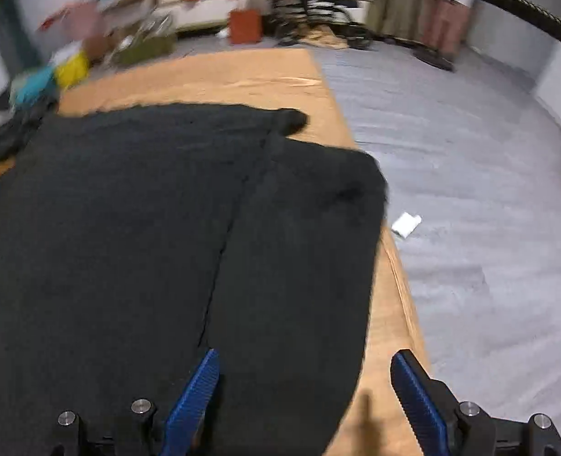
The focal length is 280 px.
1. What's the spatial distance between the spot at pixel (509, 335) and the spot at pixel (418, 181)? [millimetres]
about 585 millimetres
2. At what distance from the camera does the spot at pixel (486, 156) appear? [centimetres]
about 101.7 centimetres
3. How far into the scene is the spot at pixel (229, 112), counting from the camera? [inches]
about 12.1 inches
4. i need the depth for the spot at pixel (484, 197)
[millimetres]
about 851 millimetres
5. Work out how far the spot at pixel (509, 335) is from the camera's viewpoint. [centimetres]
about 53.9 centimetres
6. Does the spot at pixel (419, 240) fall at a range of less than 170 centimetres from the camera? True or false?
true
